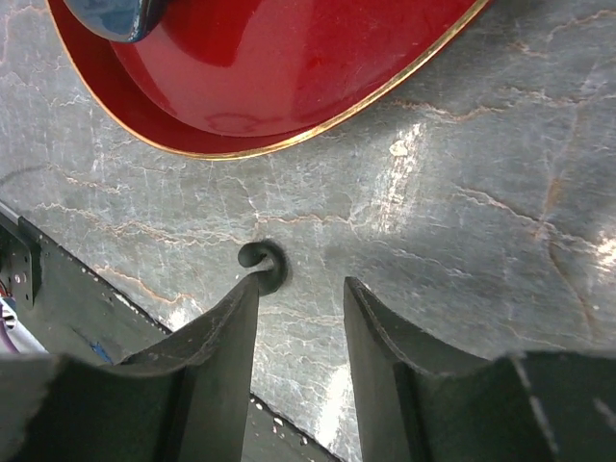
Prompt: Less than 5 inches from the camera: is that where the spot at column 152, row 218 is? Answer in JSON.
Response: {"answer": false}

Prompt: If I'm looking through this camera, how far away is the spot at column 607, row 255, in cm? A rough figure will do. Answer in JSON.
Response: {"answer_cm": 11}

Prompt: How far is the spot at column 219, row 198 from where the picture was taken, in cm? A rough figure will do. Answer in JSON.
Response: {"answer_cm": 20}

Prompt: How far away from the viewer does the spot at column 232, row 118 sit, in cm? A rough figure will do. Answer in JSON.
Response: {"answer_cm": 18}

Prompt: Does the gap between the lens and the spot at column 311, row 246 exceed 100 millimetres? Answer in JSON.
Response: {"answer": true}

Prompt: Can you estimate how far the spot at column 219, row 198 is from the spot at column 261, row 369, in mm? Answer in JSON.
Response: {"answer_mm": 95}

